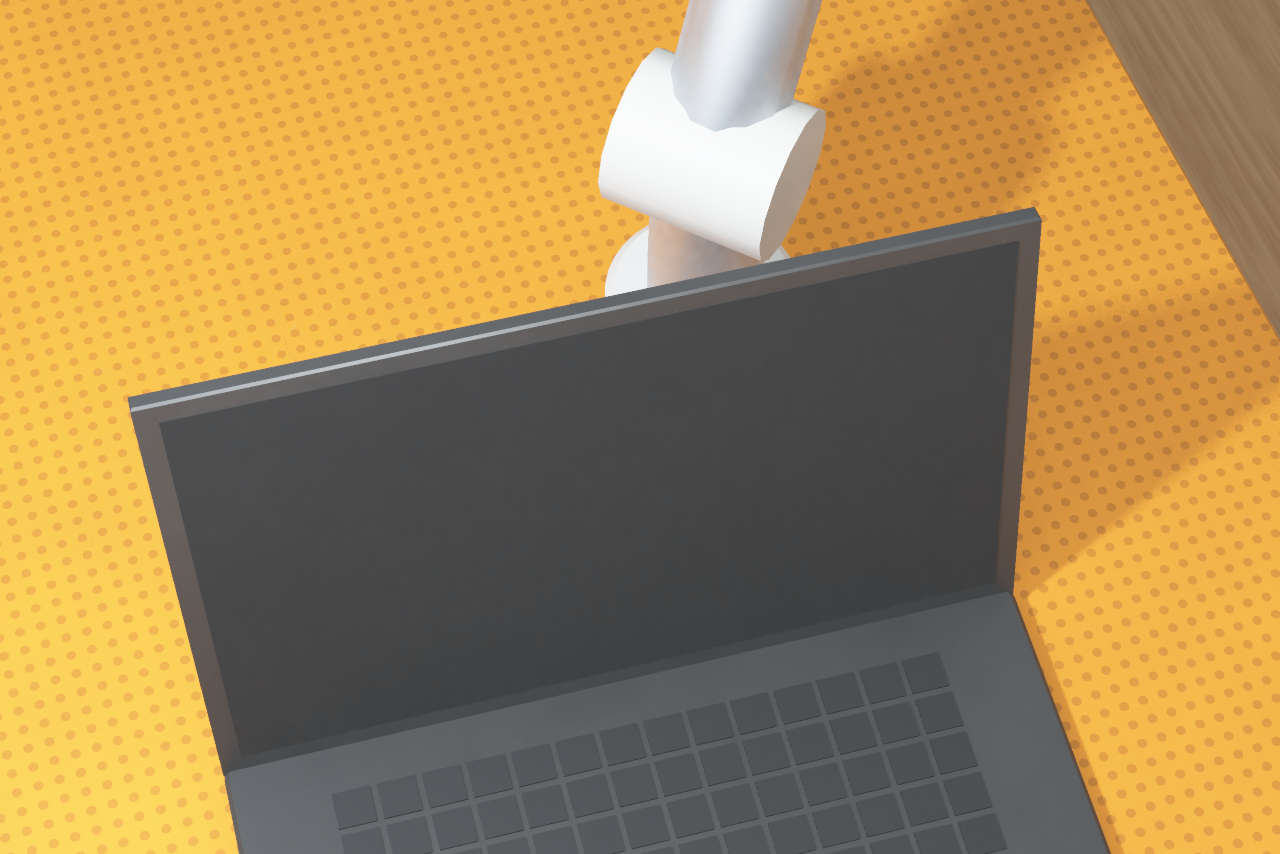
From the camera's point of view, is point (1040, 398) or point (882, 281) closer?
point (882, 281)

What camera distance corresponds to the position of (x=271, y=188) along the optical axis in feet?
4.18

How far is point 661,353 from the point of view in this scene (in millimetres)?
1005

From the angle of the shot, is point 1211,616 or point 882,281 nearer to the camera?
point 882,281

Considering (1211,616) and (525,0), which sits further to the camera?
(525,0)

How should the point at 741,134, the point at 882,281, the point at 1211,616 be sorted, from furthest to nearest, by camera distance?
the point at 1211,616, the point at 741,134, the point at 882,281

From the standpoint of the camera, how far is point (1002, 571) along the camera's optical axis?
1147 mm

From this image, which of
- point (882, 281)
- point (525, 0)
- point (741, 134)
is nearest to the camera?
point (882, 281)

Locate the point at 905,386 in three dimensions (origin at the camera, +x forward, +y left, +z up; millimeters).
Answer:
(1052, -104, 16)

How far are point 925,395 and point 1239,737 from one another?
0.22 m

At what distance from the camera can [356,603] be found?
1.06 m

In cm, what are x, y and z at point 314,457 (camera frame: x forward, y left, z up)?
(99.6, 12.1, -1.1)

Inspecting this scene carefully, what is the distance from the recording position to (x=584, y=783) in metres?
1.11

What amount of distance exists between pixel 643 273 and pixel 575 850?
0.27 meters

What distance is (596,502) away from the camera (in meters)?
1.05

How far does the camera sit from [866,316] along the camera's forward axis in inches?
40.14

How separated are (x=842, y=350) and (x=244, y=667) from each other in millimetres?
269

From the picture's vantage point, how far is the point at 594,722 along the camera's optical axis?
3.681 feet

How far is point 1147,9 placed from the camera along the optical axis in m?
2.32

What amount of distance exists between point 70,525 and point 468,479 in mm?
243

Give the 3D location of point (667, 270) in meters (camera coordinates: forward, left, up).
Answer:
(1.163, -0.012, 0.068)

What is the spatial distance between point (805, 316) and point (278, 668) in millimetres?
257

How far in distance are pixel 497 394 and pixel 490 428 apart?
0.057 feet
